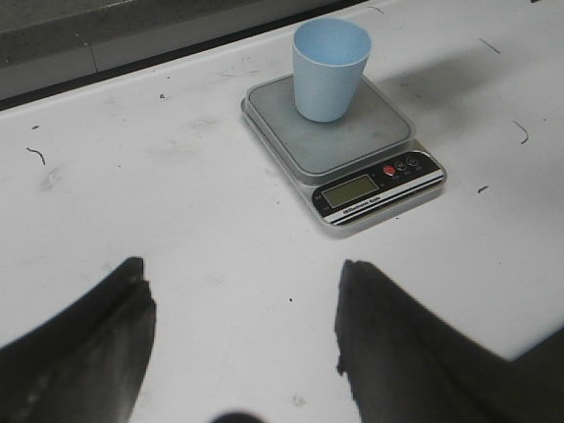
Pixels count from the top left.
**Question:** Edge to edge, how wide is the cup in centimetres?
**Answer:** 6.6 cm

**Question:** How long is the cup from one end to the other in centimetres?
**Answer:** 10.1 cm

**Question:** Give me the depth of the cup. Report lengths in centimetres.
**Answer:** 48.9 cm

